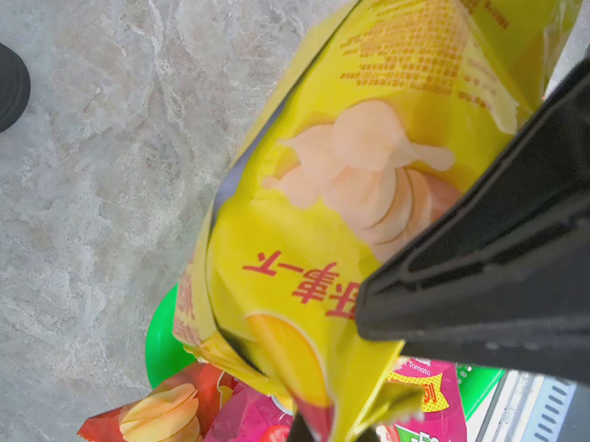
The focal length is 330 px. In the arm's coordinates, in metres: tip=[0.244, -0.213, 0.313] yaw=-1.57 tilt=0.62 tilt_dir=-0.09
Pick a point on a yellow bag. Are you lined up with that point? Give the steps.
Yellow bag: pixel (413, 84)
Where the gripper would land if it went straight down: (336, 385)
Error right in the picture ~ 0.023 m
Error up in the picture ~ 0.083 m
Picture right, in the arm's axes = (cos(yaw), sin(yaw)) = (cos(-1.57), sin(-1.57)) = (0.001, -1.000)
Picture up, in the arm's axes = (-sin(yaw), cos(yaw)) = (1.000, 0.001)
Move = error right * picture right + error up * picture up = 0.023 * (0.001, -1.000) + 0.083 * (1.000, 0.001) = (0.083, -0.023) m
Target = tip + move = (0.244, -0.213) + (0.083, -0.023) = (0.327, -0.236) m
Distance to move = sqrt(0.083**2 + (-0.023)**2) = 0.086 m
Lined up (within 0.02 m)? 0.086 >= 0.02, so no
